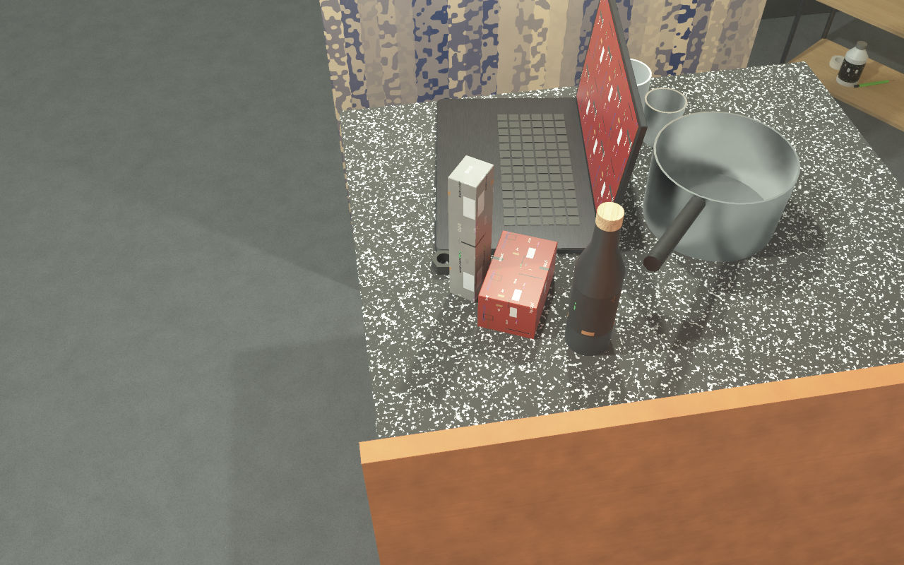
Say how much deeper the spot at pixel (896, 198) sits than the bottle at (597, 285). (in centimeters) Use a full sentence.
The range offset of the spot at pixel (896, 198) beyond the bottle at (597, 285) is 29cm.
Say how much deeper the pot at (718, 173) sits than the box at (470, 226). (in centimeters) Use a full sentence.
The range offset of the pot at (718, 173) beyond the box at (470, 226) is 27cm.
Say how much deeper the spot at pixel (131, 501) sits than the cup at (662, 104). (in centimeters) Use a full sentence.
The range offset of the spot at pixel (131, 501) beyond the cup at (662, 104) is 37cm.
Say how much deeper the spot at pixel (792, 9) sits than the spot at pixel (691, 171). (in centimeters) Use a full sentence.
The range offset of the spot at pixel (792, 9) beyond the spot at pixel (691, 171) is 158cm.
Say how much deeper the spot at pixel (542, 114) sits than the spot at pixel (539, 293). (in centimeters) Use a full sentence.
The range offset of the spot at pixel (542, 114) beyond the spot at pixel (539, 293) is 33cm.
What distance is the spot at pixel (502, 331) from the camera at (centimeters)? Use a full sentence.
In camera coordinates, the spot at pixel (502, 331) has a depth of 110cm.
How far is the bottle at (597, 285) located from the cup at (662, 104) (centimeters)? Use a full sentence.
The distance of the bottle at (597, 285) from the cup at (662, 104) is about 50cm.
